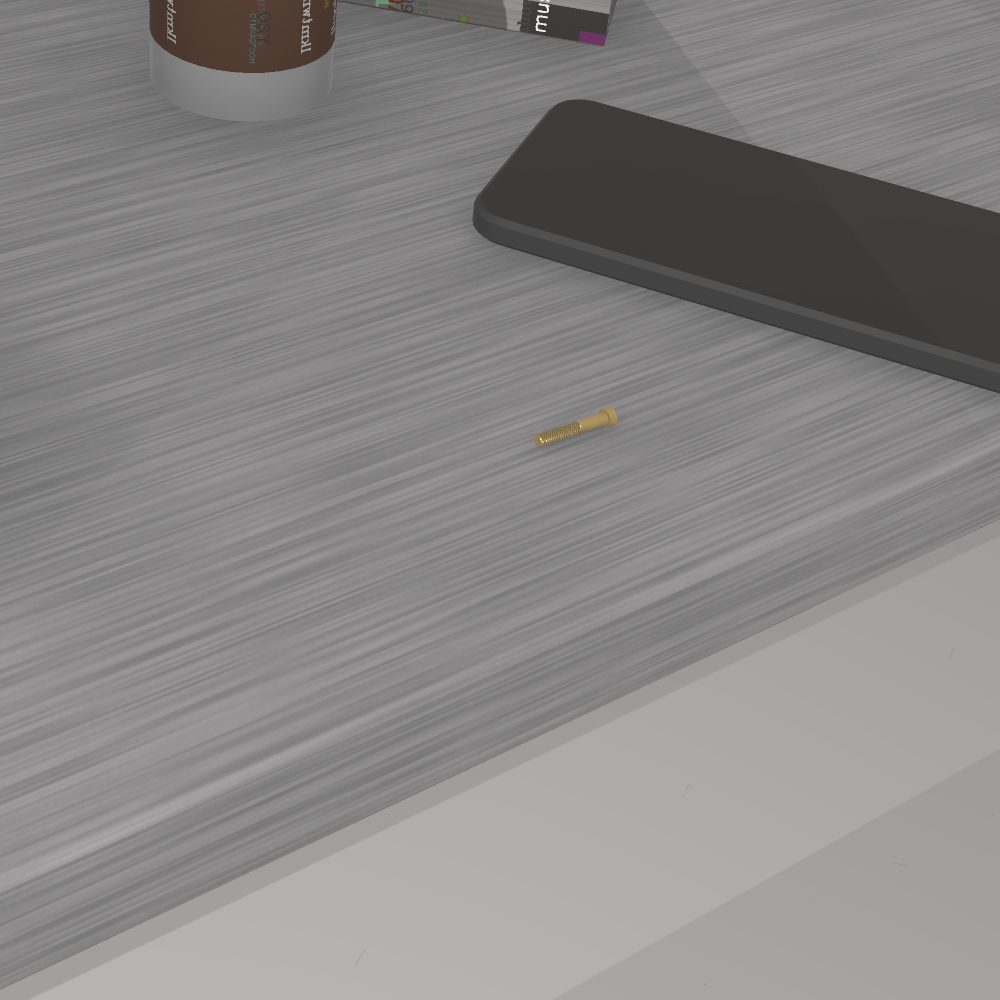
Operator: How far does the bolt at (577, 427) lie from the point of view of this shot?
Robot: 45.2 cm.
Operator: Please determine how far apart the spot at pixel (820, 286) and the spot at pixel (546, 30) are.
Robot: Estimated: 15.8 cm.
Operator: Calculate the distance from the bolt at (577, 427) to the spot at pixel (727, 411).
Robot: I'd say 4.0 cm.
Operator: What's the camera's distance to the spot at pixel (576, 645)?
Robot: 40.7 cm, roughly.
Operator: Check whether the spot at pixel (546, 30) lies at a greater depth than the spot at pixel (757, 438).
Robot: Yes
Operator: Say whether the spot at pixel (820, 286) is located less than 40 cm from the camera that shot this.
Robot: No
